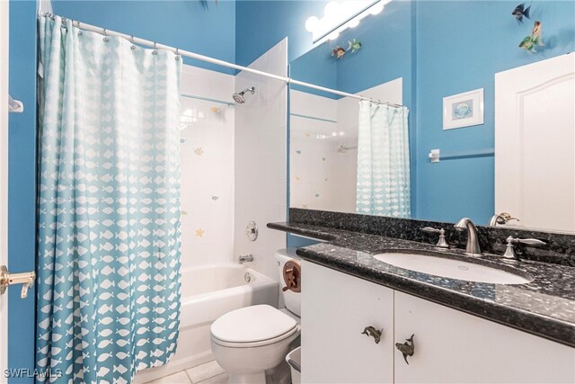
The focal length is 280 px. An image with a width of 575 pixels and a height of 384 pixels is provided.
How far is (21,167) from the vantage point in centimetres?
101

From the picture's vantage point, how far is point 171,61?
1.59 meters

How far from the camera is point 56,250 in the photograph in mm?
1260

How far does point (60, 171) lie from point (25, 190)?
222 millimetres

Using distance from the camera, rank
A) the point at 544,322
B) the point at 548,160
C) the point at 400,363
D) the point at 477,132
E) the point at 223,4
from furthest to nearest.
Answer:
the point at 223,4 > the point at 477,132 > the point at 548,160 > the point at 400,363 > the point at 544,322

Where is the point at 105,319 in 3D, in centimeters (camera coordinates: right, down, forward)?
(-89, 62, 138)

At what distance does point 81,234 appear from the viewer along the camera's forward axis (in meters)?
1.27

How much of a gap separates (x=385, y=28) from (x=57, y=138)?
1.63m

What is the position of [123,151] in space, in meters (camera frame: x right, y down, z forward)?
(-0.83, -0.21, 1.43)

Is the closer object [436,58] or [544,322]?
[544,322]

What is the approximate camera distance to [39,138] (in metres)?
1.28

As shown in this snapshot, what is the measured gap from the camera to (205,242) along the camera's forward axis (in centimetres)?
247

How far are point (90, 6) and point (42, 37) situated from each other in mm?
1074

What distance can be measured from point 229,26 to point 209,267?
2.21 m

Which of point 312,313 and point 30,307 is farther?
point 30,307

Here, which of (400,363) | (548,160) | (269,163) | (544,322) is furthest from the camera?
(269,163)

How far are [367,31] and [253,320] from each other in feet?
5.29

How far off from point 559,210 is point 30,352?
78.6 inches

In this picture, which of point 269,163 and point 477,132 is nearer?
point 477,132

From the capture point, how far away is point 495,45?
963mm

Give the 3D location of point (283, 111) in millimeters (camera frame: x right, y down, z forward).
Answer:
(-28, -560, 1967)

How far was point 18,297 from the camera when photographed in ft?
3.20

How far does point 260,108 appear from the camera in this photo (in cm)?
225
